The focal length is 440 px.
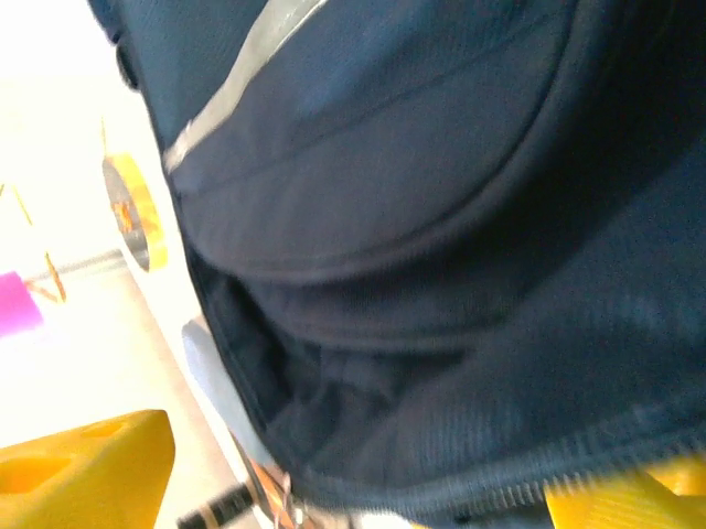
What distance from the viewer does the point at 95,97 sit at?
0.526m

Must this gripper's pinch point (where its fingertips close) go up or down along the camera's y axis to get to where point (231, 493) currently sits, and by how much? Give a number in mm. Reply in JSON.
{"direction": "down", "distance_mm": 258}

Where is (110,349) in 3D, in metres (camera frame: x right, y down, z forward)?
(-0.425, 0.144, 0.756)

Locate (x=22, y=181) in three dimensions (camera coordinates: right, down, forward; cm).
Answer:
(-43.8, -11.5, 57.0)

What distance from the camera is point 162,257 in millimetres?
534

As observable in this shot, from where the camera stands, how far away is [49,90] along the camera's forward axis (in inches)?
19.15

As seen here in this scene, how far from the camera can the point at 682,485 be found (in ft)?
0.235

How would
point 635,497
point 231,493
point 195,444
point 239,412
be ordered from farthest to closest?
1. point 195,444
2. point 231,493
3. point 239,412
4. point 635,497

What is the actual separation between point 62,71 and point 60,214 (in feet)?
0.865

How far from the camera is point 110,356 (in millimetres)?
751

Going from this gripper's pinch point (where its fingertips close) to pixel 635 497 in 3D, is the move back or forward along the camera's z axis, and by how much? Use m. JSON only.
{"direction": "back", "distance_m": 0.030}

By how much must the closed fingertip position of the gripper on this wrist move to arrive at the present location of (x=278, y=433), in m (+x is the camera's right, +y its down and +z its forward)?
(-0.027, 0.024, 0.062)

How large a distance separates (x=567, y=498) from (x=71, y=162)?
69.1 centimetres

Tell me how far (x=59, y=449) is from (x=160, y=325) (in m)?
0.711

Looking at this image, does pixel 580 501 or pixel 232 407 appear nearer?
pixel 580 501

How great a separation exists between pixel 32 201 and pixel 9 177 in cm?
5.9

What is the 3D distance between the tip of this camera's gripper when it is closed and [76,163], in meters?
0.656

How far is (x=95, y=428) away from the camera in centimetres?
8.2

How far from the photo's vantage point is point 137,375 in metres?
0.753

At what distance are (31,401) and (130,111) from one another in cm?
51.4

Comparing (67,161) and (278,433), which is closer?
(278,433)

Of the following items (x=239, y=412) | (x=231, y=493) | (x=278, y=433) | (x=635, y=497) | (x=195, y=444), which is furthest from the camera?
(x=195, y=444)

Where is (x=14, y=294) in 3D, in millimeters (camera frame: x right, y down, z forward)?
(-316, 25, 402)

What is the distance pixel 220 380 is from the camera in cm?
37.8

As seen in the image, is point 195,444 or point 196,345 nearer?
point 196,345

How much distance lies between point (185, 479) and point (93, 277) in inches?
15.82

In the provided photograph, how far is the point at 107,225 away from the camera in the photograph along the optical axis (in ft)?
2.454
